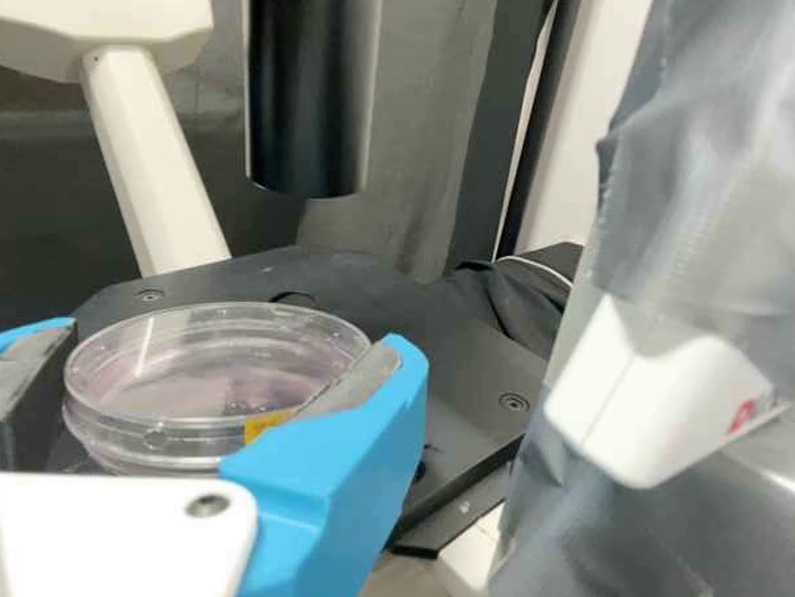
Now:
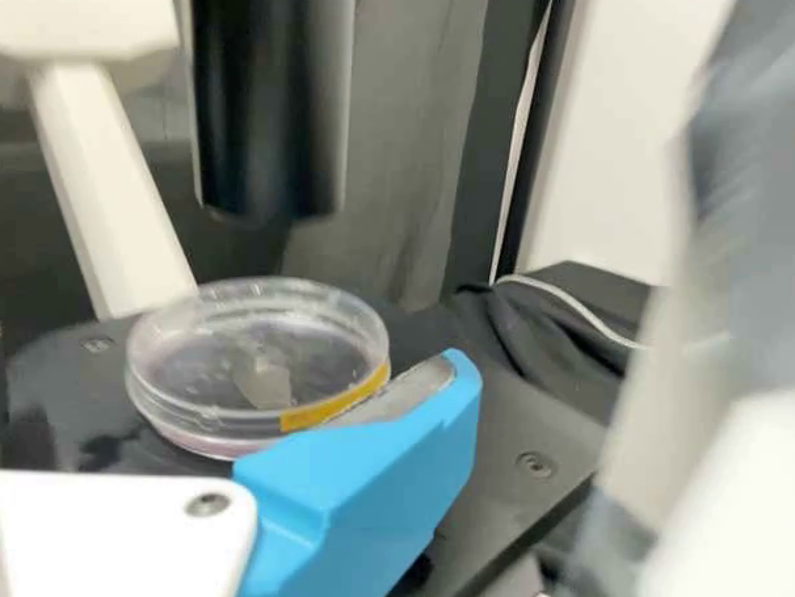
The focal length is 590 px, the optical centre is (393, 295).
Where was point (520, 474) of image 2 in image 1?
[502, 409]
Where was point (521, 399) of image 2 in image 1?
[507, 354]
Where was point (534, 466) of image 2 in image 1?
[513, 403]
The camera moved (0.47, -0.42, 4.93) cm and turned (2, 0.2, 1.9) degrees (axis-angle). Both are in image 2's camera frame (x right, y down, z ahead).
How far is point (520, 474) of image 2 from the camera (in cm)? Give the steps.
In image 1: (502, 409)
Lens distortion: small
Corrected for the turn = (502, 409) rotated by (-2, -0.2, -1.9) degrees = (505, 427)
Parallax in y = 427 − 474 = -47 px
Pixels from centre = 427 − 295 = 132 px
Depth = (focal length × move down − pixels from centre × move ahead) ÷ parallax = (590 × (-0.42) − 132 × 4.93) ÷ (-47) = (-247.8 − 650.76) ÷ (-47) = -898.56 ÷ (-47) = 19.1 cm
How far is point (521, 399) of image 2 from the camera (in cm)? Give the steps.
In image 1: (507, 354)
Lens distortion: small
Corrected for the turn = (507, 354) rotated by (-2, -0.2, -1.9) degrees = (508, 371)
Parallax in y = 371 − 399 = -28 px
Pixels from centre = 371 − 295 = 76 px
Depth = (focal length × move down − pixels from centre × move ahead) ÷ parallax = (590 × (-0.42) − 76 × 4.93) ÷ (-28) = (-247.8 − 374.68) ÷ (-28) = -622.48 ÷ (-28) = 22.2 cm
